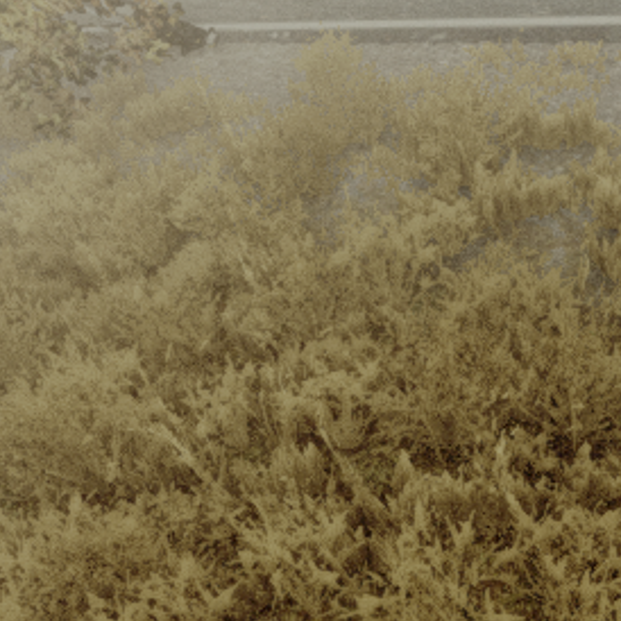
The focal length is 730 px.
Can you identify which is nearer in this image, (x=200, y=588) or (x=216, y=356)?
(x=200, y=588)

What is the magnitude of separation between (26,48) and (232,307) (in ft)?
12.3

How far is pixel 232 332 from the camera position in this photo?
461cm

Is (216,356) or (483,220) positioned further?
(483,220)

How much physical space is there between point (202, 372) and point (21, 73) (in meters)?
4.86

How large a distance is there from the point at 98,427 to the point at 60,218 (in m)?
2.67

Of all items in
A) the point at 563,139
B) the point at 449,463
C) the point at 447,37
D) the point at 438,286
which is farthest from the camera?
the point at 447,37

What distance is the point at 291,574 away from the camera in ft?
9.45

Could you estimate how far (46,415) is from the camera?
3.58 metres

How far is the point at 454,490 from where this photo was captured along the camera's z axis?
3190 millimetres

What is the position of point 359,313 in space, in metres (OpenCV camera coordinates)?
(0.31, 0.05, 4.42)

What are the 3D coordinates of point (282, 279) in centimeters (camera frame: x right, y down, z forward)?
(-16, -16, 452)

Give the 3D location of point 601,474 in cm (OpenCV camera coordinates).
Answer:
(134, 76, 317)

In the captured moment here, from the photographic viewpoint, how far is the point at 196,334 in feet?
13.3

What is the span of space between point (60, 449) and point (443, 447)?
1967 mm

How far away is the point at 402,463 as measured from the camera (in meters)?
3.28

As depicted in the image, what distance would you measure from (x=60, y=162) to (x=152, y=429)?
3.97 metres

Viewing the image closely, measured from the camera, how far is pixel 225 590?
2.73 metres

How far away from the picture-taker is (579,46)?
6691mm

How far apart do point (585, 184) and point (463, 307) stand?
1830mm

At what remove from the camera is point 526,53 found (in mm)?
7238

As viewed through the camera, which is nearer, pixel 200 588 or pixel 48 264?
pixel 200 588

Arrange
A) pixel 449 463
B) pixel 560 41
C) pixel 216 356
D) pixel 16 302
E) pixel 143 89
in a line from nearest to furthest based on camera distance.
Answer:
pixel 449 463
pixel 216 356
pixel 16 302
pixel 560 41
pixel 143 89
